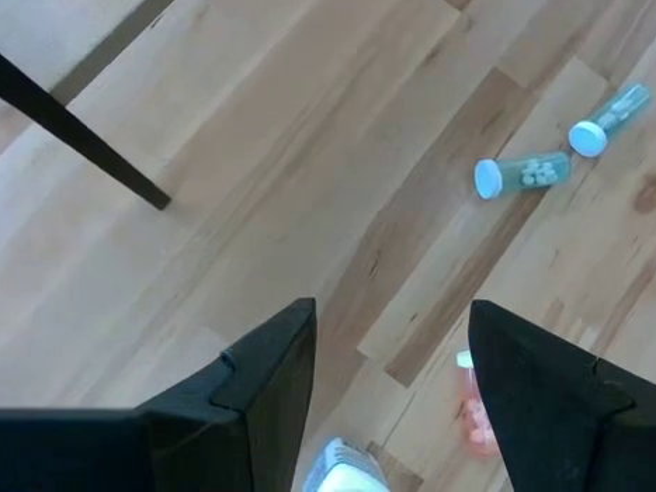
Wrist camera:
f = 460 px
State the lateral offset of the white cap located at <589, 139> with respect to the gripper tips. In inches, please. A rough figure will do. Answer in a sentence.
Measured left/right from the fingertips, the white cap located at <589, 139> sits 6 inches right.
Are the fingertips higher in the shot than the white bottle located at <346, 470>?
Yes.
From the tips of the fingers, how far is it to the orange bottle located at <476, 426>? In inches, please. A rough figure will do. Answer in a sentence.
Right now, the orange bottle located at <476, 426> is 9 inches from the gripper tips.
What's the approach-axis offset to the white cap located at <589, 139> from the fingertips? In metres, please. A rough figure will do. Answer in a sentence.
In the pointing direction, the distance still to close between the jaws and the white cap located at <589, 139> is 0.23 metres.
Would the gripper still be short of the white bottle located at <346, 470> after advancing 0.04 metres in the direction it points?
Yes.
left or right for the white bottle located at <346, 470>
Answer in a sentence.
In the photo, the white bottle located at <346, 470> is found to the left of the gripper.
